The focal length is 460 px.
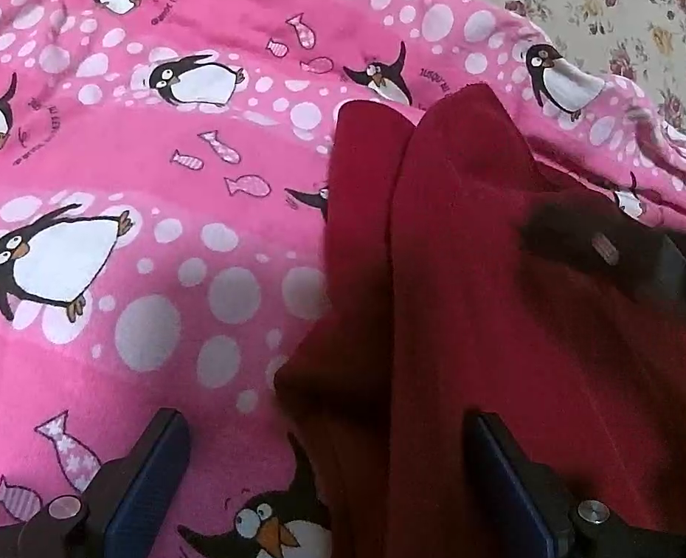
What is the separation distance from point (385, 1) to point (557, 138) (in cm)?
13.9

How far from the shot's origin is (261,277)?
0.150 metres

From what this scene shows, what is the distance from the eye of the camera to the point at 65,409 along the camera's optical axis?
0.100 meters

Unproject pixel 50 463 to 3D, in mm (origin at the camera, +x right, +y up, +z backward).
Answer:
(-73, -45, -90)

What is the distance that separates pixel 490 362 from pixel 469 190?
0.072 metres

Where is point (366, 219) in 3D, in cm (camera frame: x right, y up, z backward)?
(0.8, 2.1, -16.0)

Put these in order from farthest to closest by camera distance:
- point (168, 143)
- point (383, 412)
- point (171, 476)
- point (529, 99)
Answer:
point (529, 99)
point (168, 143)
point (383, 412)
point (171, 476)

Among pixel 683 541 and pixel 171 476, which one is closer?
pixel 683 541

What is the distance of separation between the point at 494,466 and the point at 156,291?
0.348 feet

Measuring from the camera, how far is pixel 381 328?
130 mm

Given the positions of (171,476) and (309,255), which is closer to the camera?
(171,476)

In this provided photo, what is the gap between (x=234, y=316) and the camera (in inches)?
5.38

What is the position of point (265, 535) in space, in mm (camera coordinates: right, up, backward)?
(-19, -63, -99)

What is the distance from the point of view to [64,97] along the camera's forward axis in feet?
0.626

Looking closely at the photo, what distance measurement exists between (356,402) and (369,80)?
0.714 feet

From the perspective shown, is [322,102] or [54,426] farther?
[322,102]

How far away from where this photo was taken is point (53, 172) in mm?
156

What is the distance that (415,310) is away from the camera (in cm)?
12.8

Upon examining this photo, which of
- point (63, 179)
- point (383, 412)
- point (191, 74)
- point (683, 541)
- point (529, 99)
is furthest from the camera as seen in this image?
point (529, 99)

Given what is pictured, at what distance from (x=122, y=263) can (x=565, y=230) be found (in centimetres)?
13.8

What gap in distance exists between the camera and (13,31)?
0.580ft

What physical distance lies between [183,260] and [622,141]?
0.293m

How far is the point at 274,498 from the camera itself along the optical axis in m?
0.106
